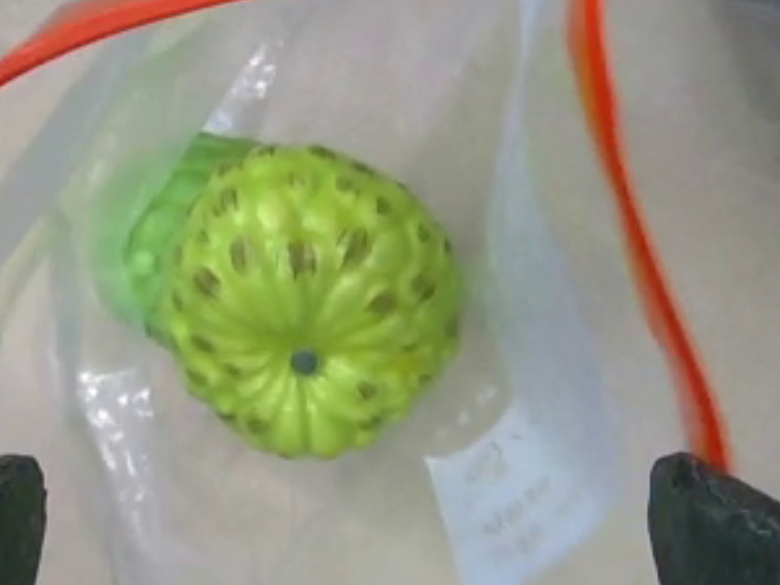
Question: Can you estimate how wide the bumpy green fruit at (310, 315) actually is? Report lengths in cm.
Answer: 7.1

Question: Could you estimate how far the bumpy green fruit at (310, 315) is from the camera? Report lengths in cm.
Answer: 23.7

